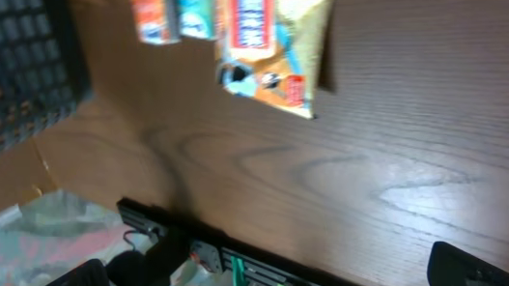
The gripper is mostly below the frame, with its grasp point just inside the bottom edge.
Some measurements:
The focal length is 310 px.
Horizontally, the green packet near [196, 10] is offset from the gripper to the left.
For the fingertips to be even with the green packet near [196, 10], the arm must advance 29.2 centimetres.
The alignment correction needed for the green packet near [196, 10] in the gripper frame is 6.8 centimetres to the left and 8.0 centimetres up.
